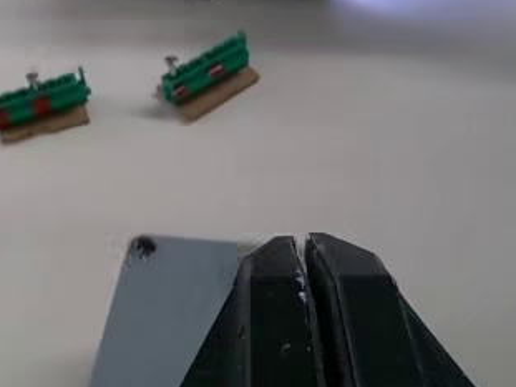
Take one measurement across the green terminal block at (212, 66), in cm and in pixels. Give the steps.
True size ≈ 4.7 cm
Opposite edges: (163, 93), (247, 48)
Size in the image = √((247 − 163)² + (93 − 48)²) = 95 px
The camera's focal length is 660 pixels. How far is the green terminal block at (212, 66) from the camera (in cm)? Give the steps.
Depth = focal length × true size ÷ size in the image = 660 × 4.7 ÷ 95 = 32.7 cm
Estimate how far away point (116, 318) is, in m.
0.183
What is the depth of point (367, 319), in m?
0.070
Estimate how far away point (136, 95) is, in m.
0.321
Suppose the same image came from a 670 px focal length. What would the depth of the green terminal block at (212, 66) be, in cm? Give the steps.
Depth = focal length × true size ÷ size in the image = 670 × 4.7 ÷ 95 = 33.1 cm
